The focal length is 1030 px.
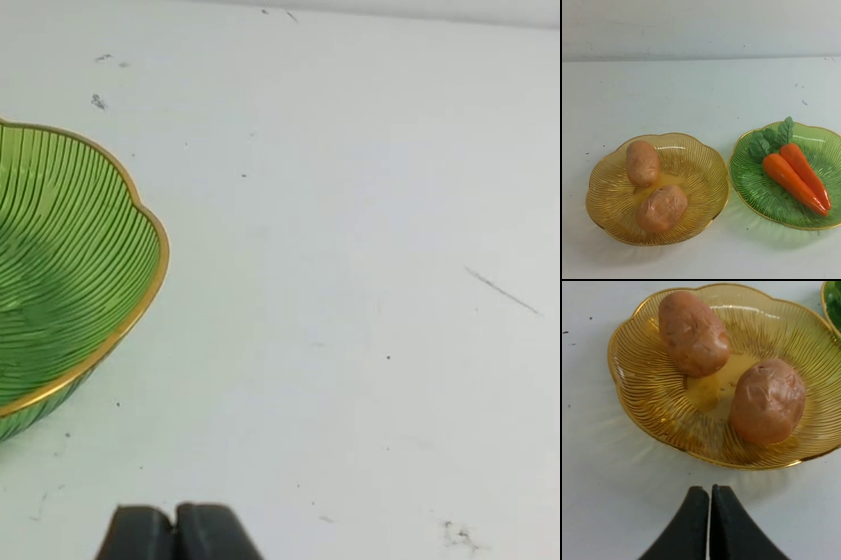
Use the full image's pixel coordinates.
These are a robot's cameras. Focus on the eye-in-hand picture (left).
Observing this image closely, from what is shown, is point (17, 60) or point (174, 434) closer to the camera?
point (174, 434)

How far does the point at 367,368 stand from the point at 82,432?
11.5 centimetres

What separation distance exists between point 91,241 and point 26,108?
0.179m

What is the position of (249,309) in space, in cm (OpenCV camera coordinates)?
(-1.2, 1.2, 42.3)

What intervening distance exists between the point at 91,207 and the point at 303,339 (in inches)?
4.11

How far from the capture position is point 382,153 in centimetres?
56.4

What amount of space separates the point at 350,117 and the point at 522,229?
0.137 m

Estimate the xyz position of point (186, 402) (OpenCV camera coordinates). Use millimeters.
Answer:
(-33, 44, 367)

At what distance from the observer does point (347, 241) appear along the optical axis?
479mm

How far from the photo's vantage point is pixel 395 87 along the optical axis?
0.647 metres

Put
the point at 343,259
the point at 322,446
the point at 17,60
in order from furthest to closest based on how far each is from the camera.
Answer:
the point at 17,60
the point at 343,259
the point at 322,446

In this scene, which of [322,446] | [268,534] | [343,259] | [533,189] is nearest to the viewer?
[268,534]

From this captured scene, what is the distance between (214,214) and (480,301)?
126mm

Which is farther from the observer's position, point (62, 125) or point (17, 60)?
point (17, 60)

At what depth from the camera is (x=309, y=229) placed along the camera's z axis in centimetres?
48.3

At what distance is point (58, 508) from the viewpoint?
314mm

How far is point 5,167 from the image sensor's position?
1.485ft

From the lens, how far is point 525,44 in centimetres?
73.4

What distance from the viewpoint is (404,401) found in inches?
15.18

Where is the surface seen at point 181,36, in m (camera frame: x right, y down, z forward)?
(-0.065, -0.162, 0.685)

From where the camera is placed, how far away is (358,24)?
2.418 ft

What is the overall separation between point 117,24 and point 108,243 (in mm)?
331

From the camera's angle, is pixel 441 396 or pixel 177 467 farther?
pixel 441 396
